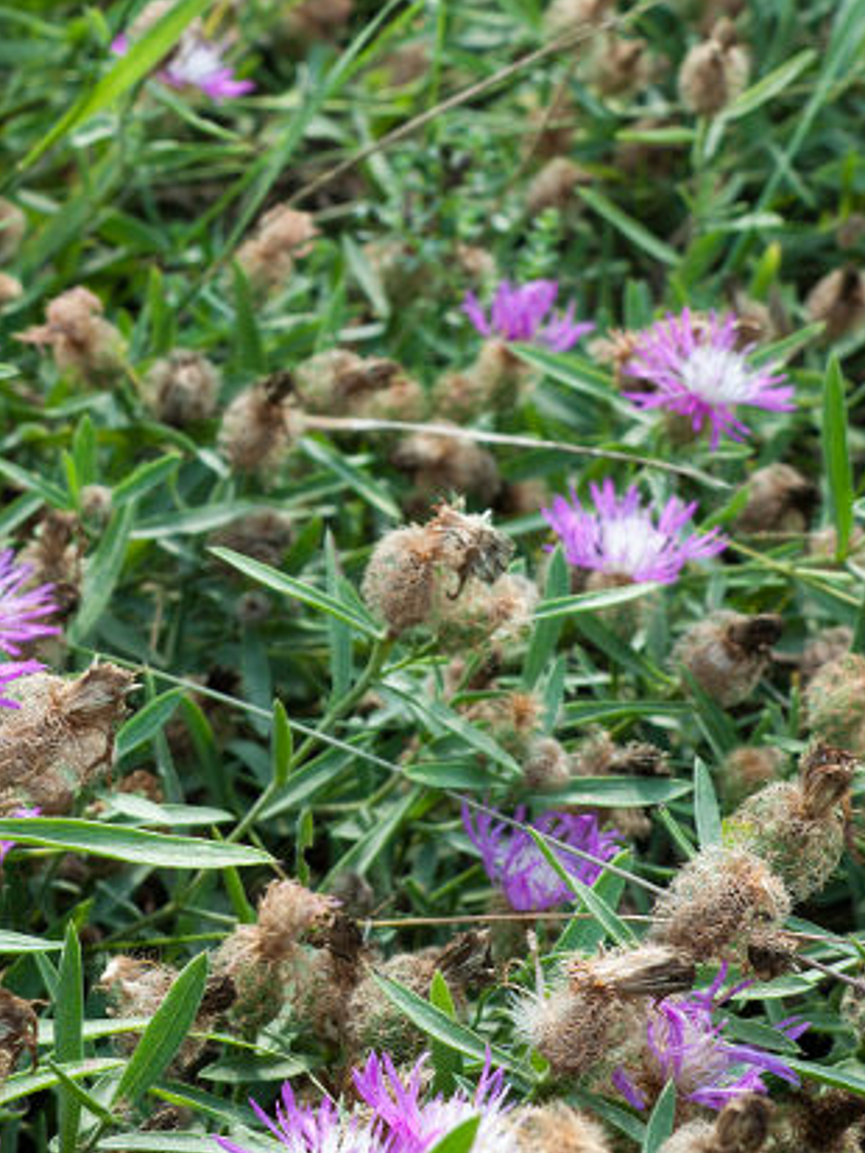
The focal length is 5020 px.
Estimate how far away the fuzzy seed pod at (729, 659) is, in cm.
109.8
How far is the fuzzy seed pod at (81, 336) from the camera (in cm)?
115.5
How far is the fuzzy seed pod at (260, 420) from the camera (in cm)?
111.7
